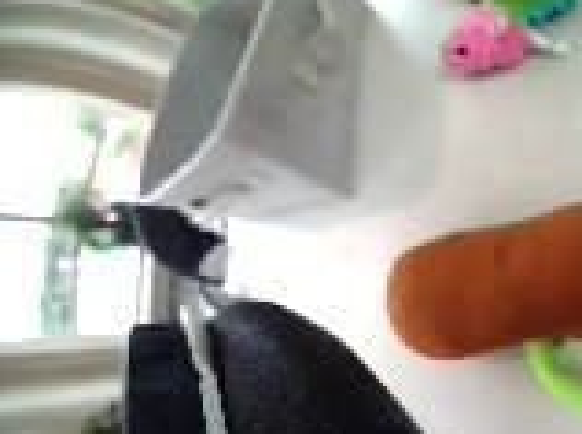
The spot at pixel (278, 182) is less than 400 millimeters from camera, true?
Yes.

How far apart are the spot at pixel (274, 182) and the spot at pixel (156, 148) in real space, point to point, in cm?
20.5 centimeters.

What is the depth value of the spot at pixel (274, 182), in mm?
255 millimeters.

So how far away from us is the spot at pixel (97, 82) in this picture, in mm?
1787 millimeters.

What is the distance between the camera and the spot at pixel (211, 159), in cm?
21.7 centimeters.

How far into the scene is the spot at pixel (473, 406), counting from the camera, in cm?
15.8 centimeters.

